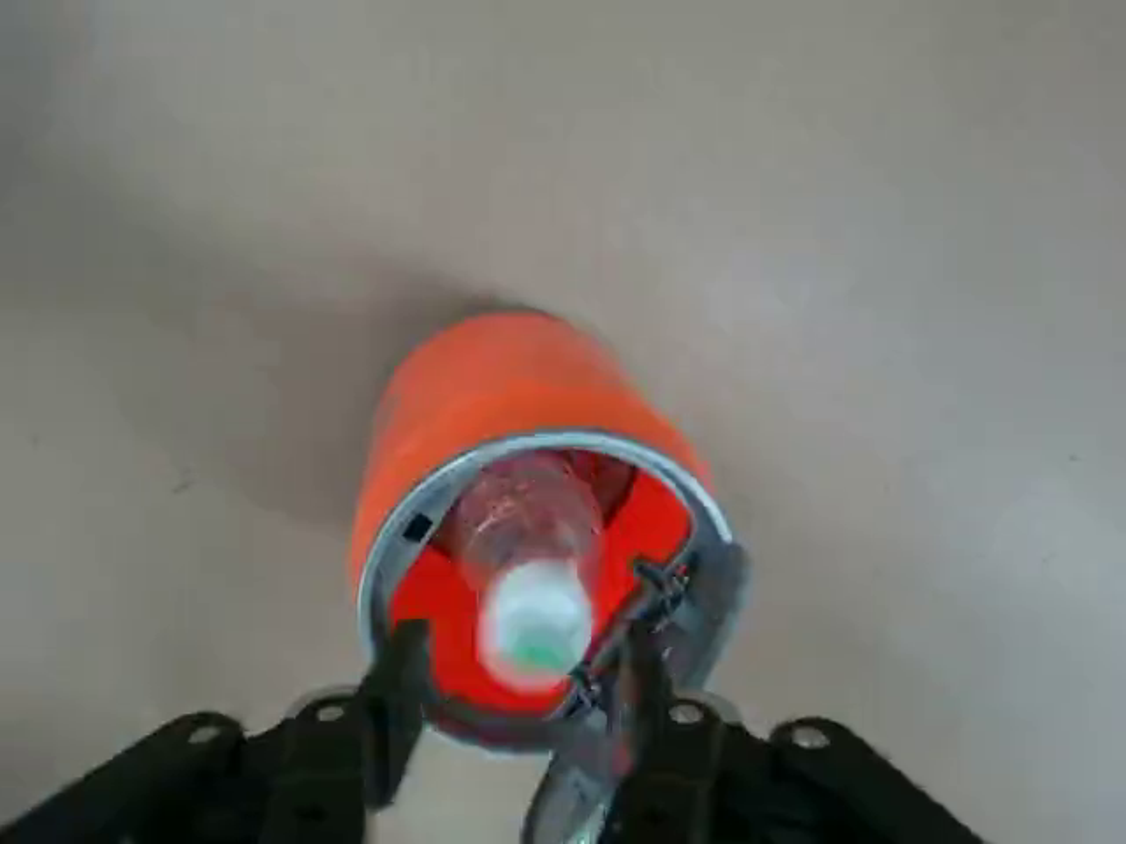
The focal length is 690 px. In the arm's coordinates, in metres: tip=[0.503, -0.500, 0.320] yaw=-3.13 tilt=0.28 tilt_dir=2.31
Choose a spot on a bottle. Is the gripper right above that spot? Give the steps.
Bottle: pixel (525, 517)
Spot straight below the gripper: (469, 352)
Gap right in the image ≈ 0.010 m
Gap up in the image ≈ -0.015 m
Image right, in the arm's axes = (cos(yaw), sin(yaw)) = (cos(-3.13), sin(-3.13)) = (-1.000, -0.012)
Image up, in the arm's axes = (-sin(yaw), cos(yaw)) = (0.012, -1.000)
Move = gap right × image right + gap up × image up = 0.010 × (-1.000, -0.012) + (-0.015) × (0.012, -1.000) = (-0.010, 0.015) m
Goal = tip + move = (0.503, -0.500) + (-0.010, 0.015) = (0.493, -0.485) m
Distance to move = √((-0.010)² + 0.015²) = 0.018 m
Lined up (within 0.02 m)? 0.018 < 0.02, so yes
